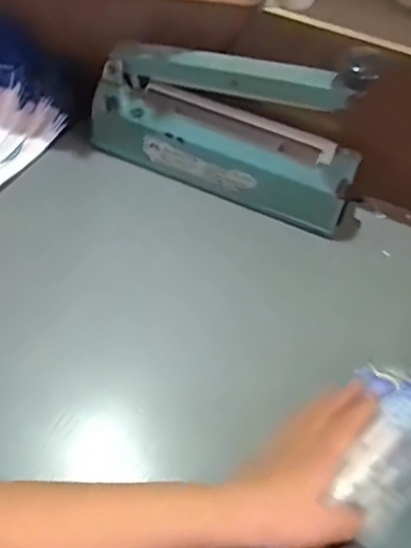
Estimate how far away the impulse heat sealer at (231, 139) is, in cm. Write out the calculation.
Endpoints: (102, 76), (378, 76)
True span: about 29.2 cm
Span in pixels = 378 - 102 = 276 px
Focal length: about 530 px
Depth = focal length * true span / span in pixels = 530 * 29.2 / 276 = 56.1 cm
